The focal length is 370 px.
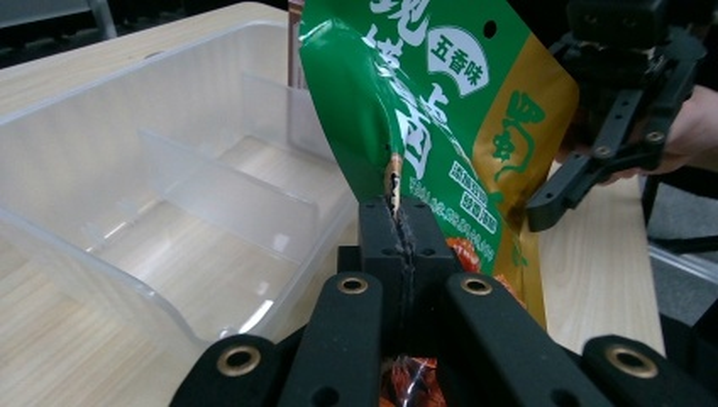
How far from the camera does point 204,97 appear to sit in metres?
0.27

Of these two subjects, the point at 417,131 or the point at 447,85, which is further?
the point at 447,85

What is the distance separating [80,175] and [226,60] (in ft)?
0.43

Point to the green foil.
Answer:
(441, 111)

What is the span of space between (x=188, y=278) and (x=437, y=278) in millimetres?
189

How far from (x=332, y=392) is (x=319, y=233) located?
0.526 feet

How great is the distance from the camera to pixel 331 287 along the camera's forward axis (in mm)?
70

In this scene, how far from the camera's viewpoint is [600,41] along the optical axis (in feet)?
0.68

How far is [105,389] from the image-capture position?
0.576 ft

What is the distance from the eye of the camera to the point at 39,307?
197 millimetres

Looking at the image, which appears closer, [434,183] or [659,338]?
[434,183]

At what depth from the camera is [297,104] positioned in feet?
0.96

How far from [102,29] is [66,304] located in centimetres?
183.6

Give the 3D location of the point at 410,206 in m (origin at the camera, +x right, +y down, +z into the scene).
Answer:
(0.014, 0.001, 0.103)

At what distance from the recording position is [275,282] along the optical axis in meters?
0.23

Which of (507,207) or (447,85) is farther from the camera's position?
(507,207)

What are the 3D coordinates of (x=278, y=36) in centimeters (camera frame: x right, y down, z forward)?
(-6.7, -13.9, 30.4)

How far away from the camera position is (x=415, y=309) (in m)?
0.08
